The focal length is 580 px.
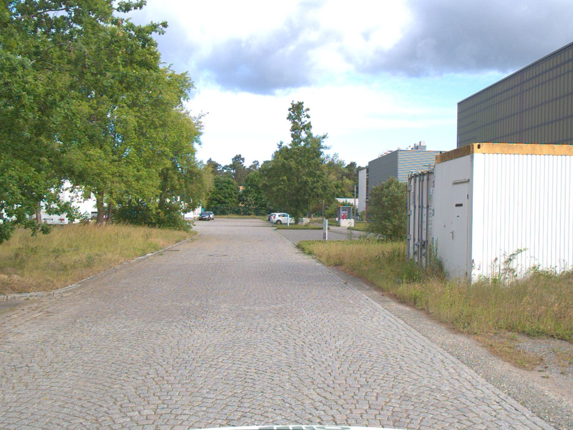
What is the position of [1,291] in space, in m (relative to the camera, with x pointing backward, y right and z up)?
(-10.56, -5.25, -1.34)

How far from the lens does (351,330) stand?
7.90 metres

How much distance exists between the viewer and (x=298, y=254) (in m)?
25.2

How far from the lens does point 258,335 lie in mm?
7548

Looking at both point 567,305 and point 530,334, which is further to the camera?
point 567,305

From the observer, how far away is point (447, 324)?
8.53 meters

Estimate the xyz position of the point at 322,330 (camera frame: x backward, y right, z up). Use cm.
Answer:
(-793, 49, -151)

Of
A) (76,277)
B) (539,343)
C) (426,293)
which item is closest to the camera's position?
(539,343)

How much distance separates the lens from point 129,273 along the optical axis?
53.5ft

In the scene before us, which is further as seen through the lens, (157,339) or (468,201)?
(468,201)

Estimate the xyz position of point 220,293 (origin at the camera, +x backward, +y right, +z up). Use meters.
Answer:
(-11.67, -1.34, -1.51)

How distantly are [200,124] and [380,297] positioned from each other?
29.6 m

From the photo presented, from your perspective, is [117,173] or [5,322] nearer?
[5,322]

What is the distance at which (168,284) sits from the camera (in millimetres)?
13394

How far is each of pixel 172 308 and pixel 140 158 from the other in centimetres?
2162

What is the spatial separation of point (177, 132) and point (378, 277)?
19.2 metres

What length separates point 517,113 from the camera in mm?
37829

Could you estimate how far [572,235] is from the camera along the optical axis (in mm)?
11168

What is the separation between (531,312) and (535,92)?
30564 mm

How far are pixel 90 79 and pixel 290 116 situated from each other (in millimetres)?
56673

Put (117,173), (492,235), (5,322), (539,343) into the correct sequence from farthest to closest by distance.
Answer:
(117,173)
(492,235)
(5,322)
(539,343)

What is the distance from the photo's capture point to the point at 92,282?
1301cm

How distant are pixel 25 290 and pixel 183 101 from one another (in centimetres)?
2150
